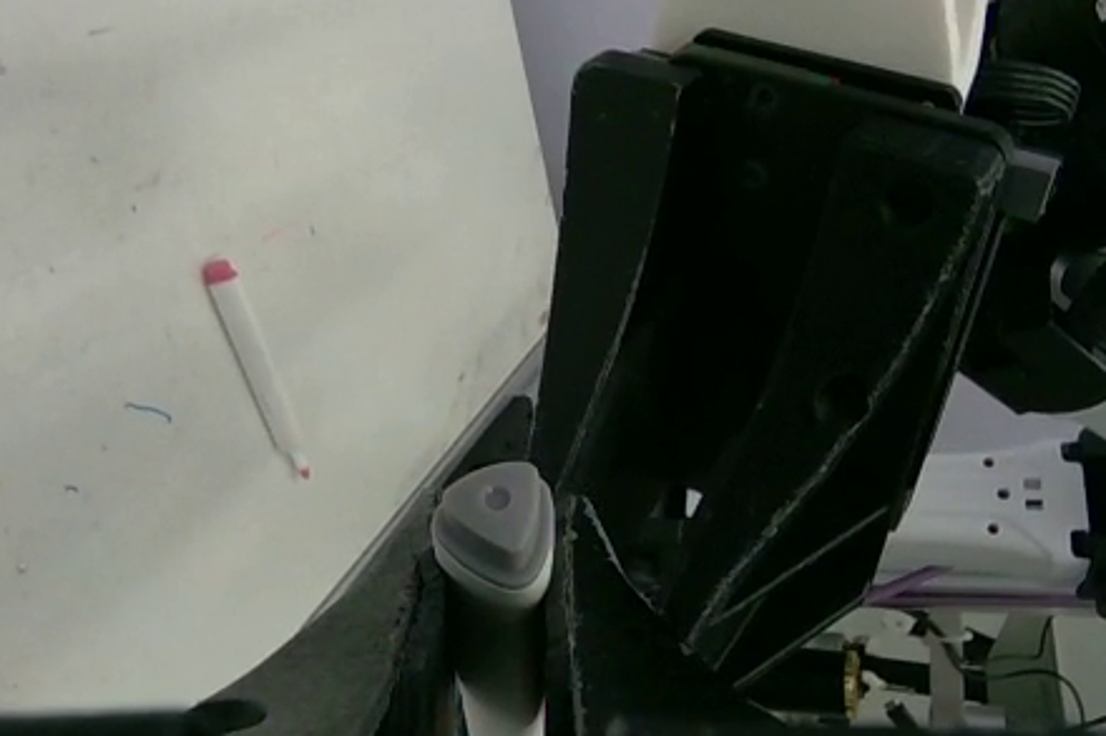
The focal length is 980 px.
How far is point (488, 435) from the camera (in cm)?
63.2
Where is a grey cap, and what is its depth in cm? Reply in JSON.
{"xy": [493, 516], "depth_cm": 10.9}
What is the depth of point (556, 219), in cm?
84.3
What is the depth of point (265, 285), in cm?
44.6
